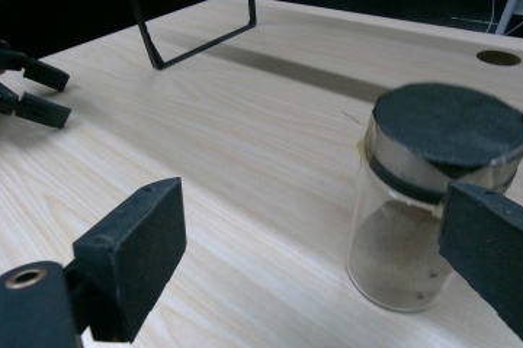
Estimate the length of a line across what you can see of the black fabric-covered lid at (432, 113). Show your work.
Actual span: about 4.8 cm
Edge pixels: (392, 91), (503, 154)
Span in the image = sqrt((503 - 392)^2 + (154 - 91)^2) = 128 px
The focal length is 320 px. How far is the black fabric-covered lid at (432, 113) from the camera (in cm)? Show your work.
Depth = focal length * actual span / span in the image = 320 * 4.8 / 128 = 12.0 cm
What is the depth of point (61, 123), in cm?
31.5
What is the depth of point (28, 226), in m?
0.226
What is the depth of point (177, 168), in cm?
26.6
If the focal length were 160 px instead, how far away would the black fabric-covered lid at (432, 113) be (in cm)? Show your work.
Depth = focal length * actual span / span in the image = 160 * 4.8 / 128 = 6.0 cm
